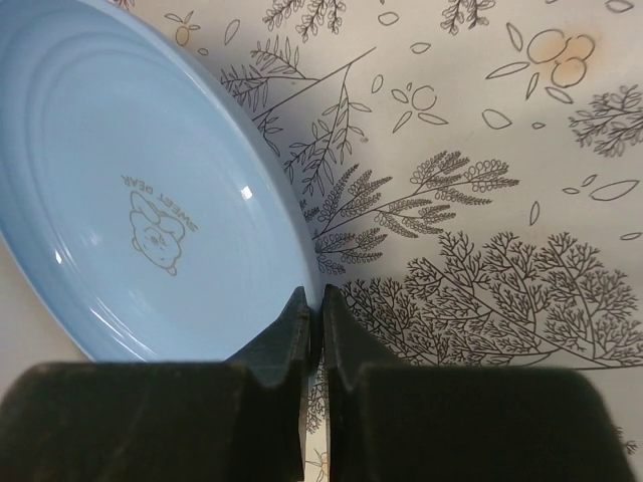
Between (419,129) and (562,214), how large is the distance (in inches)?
2.05

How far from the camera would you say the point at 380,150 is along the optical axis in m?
0.142

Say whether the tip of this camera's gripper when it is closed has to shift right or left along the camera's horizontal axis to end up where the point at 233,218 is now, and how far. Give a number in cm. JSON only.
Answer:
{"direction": "left", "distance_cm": 3.3}

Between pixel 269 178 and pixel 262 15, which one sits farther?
pixel 262 15

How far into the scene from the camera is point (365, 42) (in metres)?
0.136

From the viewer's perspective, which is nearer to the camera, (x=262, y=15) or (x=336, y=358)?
(x=336, y=358)

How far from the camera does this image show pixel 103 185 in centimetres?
18.4

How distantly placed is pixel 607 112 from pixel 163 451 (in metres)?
0.130

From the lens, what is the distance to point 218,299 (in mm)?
181

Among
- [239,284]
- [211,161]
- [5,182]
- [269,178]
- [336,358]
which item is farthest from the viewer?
[5,182]

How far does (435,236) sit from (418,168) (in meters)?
0.025

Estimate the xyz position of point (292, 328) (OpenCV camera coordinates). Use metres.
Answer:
(-0.007, 0.021, 0.100)

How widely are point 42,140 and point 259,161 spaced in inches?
5.56

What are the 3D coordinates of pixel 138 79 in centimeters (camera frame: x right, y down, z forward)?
(-6.7, -6.0, 14.2)

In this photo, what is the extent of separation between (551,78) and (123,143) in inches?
6.26

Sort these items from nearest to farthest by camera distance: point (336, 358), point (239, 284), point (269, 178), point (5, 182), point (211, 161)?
point (336, 358) < point (269, 178) < point (211, 161) < point (239, 284) < point (5, 182)

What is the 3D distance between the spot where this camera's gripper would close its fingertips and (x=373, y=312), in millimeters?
26

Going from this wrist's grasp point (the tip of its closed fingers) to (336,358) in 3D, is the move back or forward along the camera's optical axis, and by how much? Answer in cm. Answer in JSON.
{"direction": "back", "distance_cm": 6.8}

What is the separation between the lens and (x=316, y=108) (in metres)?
0.151

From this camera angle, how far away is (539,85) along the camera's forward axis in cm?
11.4

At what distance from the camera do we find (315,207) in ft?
0.532

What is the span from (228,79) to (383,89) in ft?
0.234

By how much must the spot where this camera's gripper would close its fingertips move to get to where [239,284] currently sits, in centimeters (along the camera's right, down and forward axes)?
(-3.4, -0.2, 2.1)

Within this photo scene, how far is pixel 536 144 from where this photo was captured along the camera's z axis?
11.8 cm

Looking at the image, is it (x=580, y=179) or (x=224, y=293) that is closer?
(x=580, y=179)

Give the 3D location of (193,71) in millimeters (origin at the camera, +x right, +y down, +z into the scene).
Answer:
(-35, -47, 107)

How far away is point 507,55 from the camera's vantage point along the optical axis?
0.116 metres
